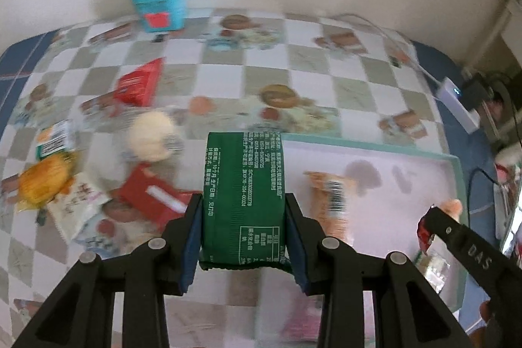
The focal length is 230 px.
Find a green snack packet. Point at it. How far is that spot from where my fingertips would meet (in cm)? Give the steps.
Where the fingertips would meet: at (240, 201), depth ~ 13.1 cm
Green snack packet: at (244, 202), depth ~ 10.9 cm
Forward = object depth - fingertip depth = 10.9 - 13.1 = -2.2 cm
Right of the fingertips ~ 0.2 cm
Down from the fingertips ~ -0.5 cm
Distance = sqrt(forward**2 + right**2 + down**2) = sqrt((-2.2)**2 + 0.2**2 + (-0.5)**2) = 2.3 cm
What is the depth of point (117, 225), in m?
0.228
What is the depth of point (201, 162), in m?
0.266
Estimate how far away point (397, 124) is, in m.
0.295
